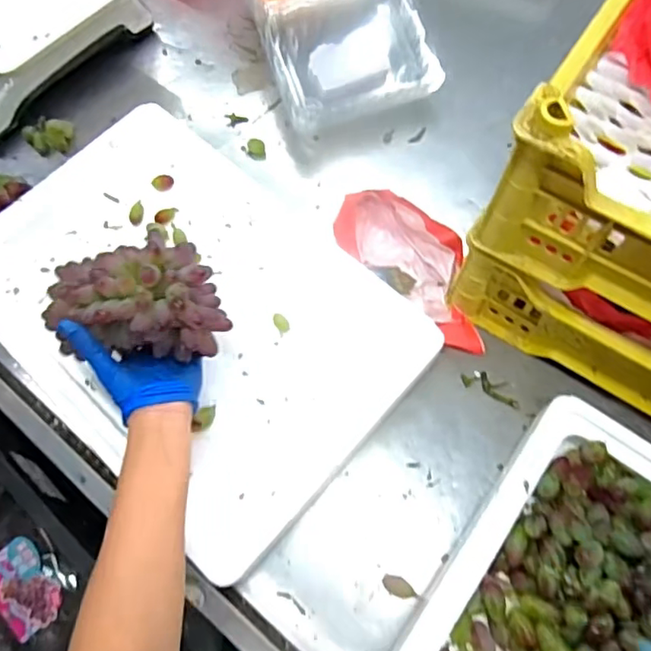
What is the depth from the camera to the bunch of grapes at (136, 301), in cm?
48.6
